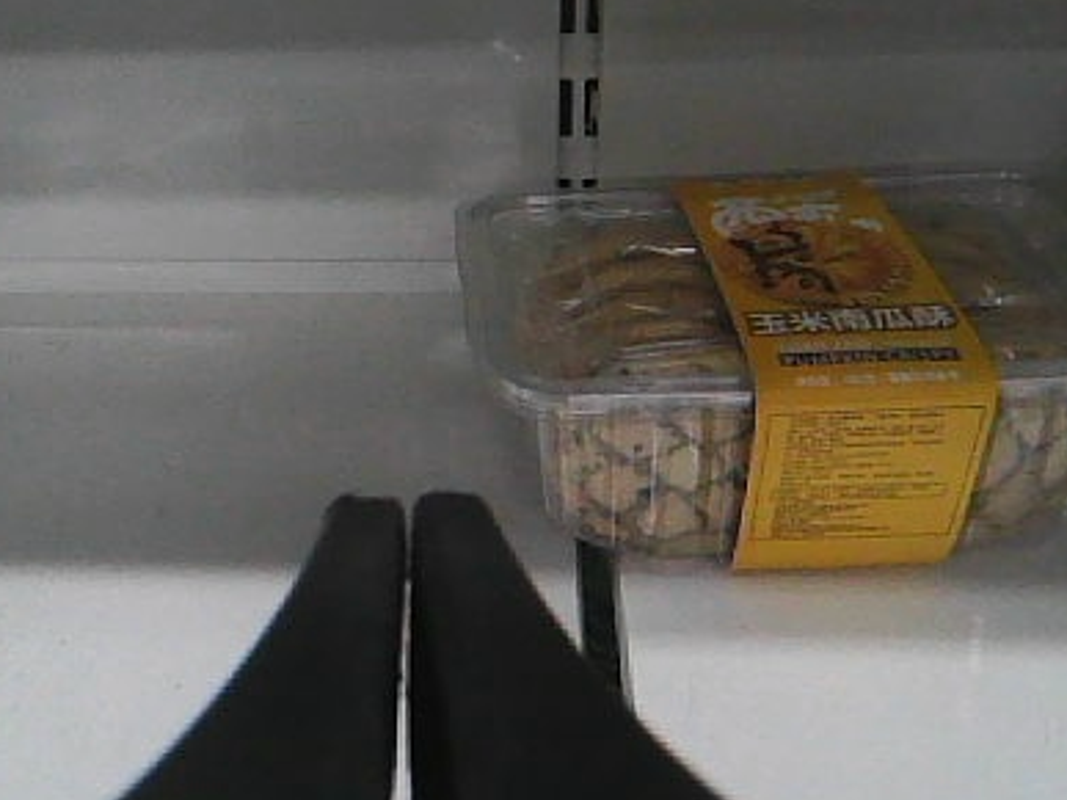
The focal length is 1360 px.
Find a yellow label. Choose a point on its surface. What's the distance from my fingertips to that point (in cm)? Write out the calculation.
Where the fingertips would meet: pixel (400, 592), depth ≈ 12.0 cm
Yellow label: pixel (875, 373), depth ≈ 40.6 cm
Forward = object depth - fingertip depth = 40.6 - 12.0 = 28.6 cm
Right of the fingertips ≈ 14.2 cm
Down from the fingertips ≈ 0.6 cm
Distance = sqrt(forward^2 + right^2 + down^2) = sqrt(28.6^2 + 14.2^2 + 0.6^2) = 31.9 cm
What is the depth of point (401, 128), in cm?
61.5
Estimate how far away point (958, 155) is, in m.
0.589
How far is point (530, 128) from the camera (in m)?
0.607
